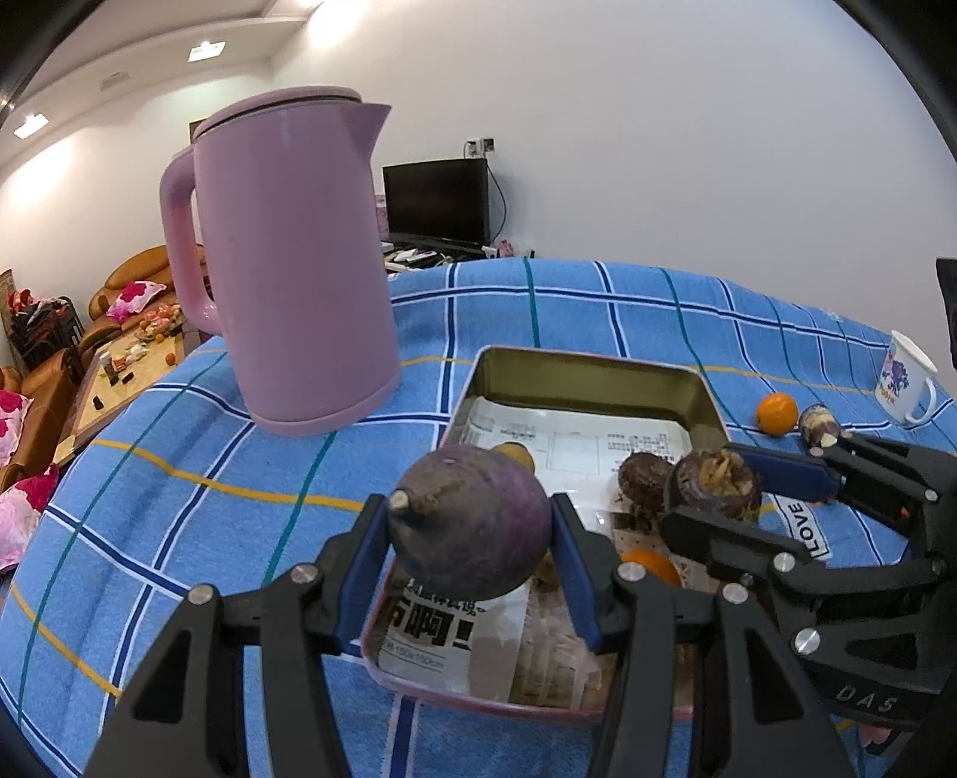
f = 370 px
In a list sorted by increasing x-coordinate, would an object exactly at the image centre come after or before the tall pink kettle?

after

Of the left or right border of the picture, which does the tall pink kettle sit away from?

right

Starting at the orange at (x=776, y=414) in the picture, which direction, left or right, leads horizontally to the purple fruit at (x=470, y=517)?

left

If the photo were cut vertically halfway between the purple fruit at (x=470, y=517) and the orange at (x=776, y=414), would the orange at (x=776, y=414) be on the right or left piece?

right

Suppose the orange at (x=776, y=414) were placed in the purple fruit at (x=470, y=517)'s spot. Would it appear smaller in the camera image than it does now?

no

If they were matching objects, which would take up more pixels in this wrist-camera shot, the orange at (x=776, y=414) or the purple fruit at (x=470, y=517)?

the purple fruit

